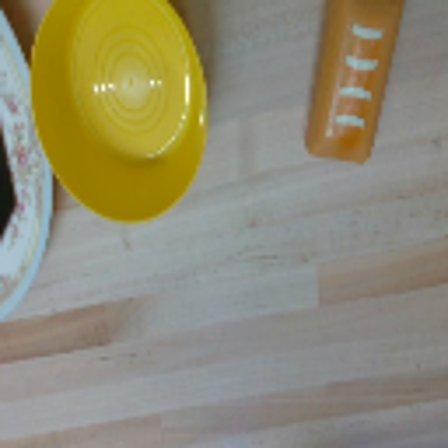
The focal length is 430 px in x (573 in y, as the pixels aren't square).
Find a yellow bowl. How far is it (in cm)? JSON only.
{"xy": [120, 106], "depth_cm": 30.9}
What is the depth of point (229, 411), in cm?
41.4
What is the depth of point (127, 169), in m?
0.309
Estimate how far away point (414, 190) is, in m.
0.341
